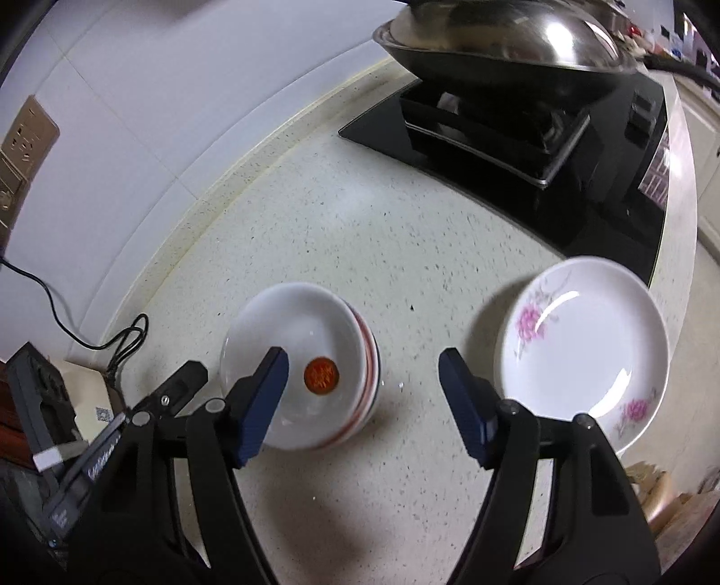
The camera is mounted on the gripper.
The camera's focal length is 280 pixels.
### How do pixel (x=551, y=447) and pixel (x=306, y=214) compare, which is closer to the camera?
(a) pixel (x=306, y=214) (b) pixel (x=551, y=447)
b

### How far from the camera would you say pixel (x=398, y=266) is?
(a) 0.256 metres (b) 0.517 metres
a

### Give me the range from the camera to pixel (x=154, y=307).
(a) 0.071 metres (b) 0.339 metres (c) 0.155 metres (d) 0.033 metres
b

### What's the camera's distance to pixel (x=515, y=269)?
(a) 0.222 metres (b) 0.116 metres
a

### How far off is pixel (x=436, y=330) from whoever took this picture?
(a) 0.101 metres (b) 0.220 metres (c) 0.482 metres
b

